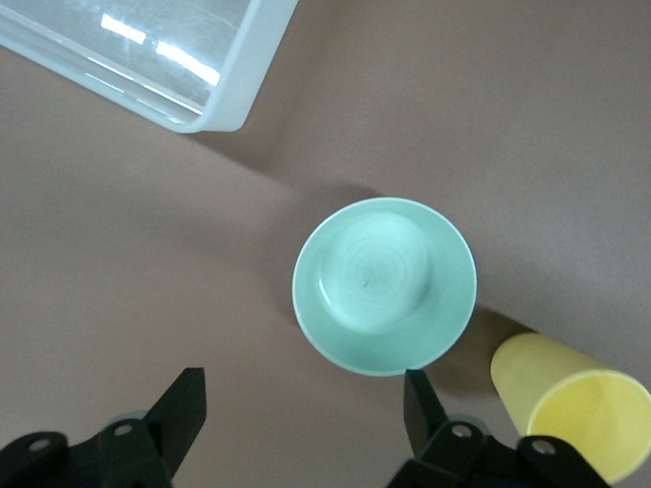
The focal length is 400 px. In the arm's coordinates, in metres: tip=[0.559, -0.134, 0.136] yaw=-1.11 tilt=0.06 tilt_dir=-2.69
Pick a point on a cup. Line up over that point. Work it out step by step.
Cup: at (597, 414)
Going straight down, the gripper lands at: (313, 314)
Gap right in the picture: about 0.194 m
Gap up in the picture: about -0.071 m
Picture right, in the arm's axes = (cos(yaw), sin(yaw)) = (cos(-1.11), sin(-1.11)) = (0.445, -0.896)
Picture up, in the arm's axes = (-sin(yaw), cos(yaw)) = (0.896, 0.445)
Move = gap right * picture right + gap up * picture up = 0.194 * (0.445, -0.896) + (-0.071) * (0.896, 0.445) = (0.023, -0.205) m
Target = tip + move = (0.559, -0.134) + (0.023, -0.205) = (0.582, -0.339) m
Length of the move = sqrt(0.023^2 + (-0.205)^2) = 0.206 m
Already lined up (within 0.02 m)? 0.206 >= 0.02, so no
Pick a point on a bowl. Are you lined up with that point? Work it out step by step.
Bowl: at (385, 282)
Going straight down, the gripper lands at: (313, 314)
Gap right in the picture: about 0.053 m
Gap up in the picture: about 0.015 m
Picture right, in the arm's axes = (cos(yaw), sin(yaw)) = (cos(-1.11), sin(-1.11)) = (0.445, -0.896)
Picture up, in the arm's axes = (-sin(yaw), cos(yaw)) = (0.896, 0.445)
Move = gap right * picture right + gap up * picture up = 0.053 * (0.445, -0.896) + 0.015 * (0.896, 0.445) = (0.037, -0.041) m
Target = tip + move = (0.559, -0.134) + (0.037, -0.041) = (0.596, -0.175) m
Length of the move = sqrt(0.037^2 + (-0.041)^2) = 0.055 m
Lined up (within 0.02 m)? 0.055 >= 0.02, so no
